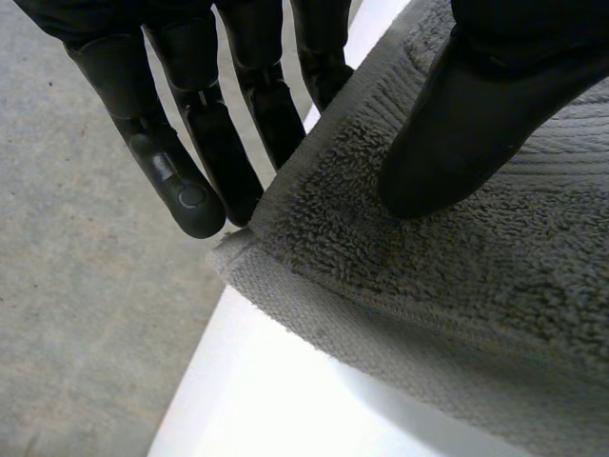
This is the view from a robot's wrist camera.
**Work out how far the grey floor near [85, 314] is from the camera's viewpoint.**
Roughly 48 cm from the viewpoint.

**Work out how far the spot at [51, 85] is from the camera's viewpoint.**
Roughly 46 cm from the viewpoint.

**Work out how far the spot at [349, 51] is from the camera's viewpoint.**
Roughly 58 cm from the viewpoint.

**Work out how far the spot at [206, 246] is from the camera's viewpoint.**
Roughly 55 cm from the viewpoint.

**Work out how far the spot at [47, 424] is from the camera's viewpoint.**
Roughly 46 cm from the viewpoint.

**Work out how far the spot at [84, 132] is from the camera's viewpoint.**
Roughly 48 cm from the viewpoint.

